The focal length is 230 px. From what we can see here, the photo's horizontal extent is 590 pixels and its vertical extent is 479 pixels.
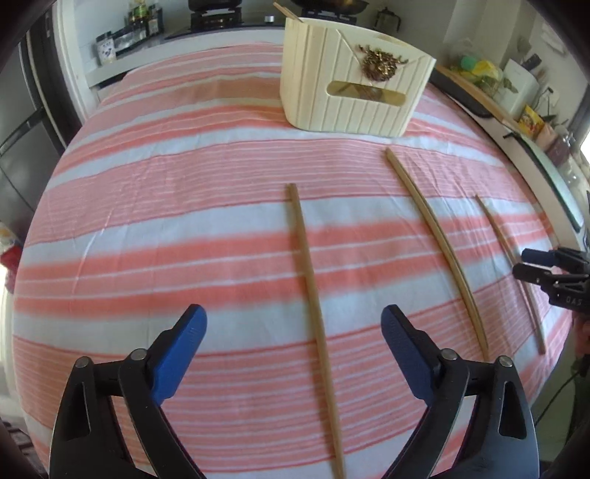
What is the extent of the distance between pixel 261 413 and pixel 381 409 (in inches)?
2.98

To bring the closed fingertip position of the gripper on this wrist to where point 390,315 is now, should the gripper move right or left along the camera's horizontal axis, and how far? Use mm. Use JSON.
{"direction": "right", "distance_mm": 45}

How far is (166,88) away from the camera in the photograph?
0.916ft

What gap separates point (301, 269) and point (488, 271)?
0.650 feet

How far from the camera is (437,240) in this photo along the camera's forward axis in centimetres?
18.0

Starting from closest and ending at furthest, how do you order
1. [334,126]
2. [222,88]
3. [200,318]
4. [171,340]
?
[171,340] < [200,318] < [334,126] < [222,88]

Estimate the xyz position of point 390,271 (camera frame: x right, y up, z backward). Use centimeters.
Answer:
(7.3, -2.1, -16.0)

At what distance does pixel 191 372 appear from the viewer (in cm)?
11.3

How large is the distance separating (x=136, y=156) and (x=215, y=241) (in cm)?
15.4

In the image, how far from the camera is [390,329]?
9.4cm

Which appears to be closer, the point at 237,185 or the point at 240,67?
the point at 237,185

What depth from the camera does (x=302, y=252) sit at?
0.16 m

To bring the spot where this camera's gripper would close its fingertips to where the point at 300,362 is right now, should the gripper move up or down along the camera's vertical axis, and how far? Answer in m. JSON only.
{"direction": "down", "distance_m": 0.037}

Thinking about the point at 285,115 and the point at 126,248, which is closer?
the point at 126,248

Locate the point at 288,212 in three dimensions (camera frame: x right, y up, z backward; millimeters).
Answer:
(-4, 25, -176)

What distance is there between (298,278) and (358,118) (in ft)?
0.64

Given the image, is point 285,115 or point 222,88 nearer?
point 285,115

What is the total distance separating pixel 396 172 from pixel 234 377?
0.24 m

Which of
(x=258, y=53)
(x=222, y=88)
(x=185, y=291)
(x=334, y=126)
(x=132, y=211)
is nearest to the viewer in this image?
(x=185, y=291)

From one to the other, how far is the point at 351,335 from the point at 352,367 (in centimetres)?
2.2

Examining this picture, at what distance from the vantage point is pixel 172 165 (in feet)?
0.62

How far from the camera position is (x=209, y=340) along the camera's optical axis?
12.5 cm

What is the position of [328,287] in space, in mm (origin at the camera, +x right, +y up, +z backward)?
(24, -29, -150)

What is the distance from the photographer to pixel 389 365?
126mm

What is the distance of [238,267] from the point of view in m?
0.15

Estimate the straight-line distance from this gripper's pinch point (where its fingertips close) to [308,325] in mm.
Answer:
20

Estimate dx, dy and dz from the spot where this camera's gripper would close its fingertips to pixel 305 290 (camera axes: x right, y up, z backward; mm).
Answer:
(8, 4, -17)
